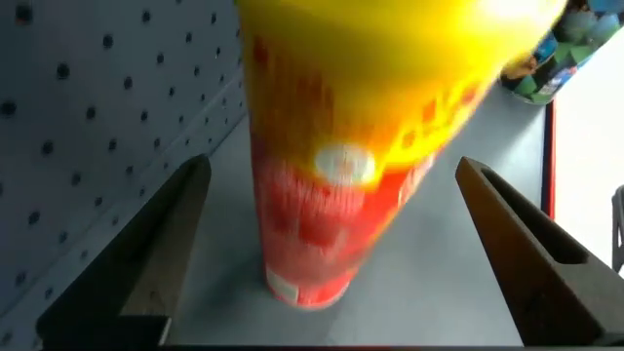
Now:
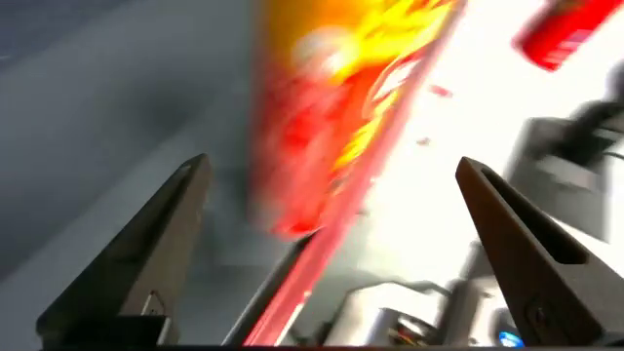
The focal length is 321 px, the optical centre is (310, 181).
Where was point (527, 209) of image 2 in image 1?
on the gripper
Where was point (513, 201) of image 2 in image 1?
on the gripper
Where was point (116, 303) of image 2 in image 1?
on the gripper
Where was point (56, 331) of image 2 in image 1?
on the gripper
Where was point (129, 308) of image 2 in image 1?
on the gripper
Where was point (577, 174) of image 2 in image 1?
out of view
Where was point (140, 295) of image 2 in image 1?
on the gripper
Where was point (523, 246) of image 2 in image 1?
on the gripper
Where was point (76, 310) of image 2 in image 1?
on the gripper
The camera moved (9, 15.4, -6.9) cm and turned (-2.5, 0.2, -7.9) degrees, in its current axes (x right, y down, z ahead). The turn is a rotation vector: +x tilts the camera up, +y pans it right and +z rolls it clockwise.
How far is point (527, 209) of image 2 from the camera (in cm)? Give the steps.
In image 1: it moves with the camera, so can't triangulate
Depth by eye ≈ 9.2 cm
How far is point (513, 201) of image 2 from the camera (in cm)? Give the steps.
In image 1: it moves with the camera, so can't triangulate
Depth by eye ≈ 9.7 cm
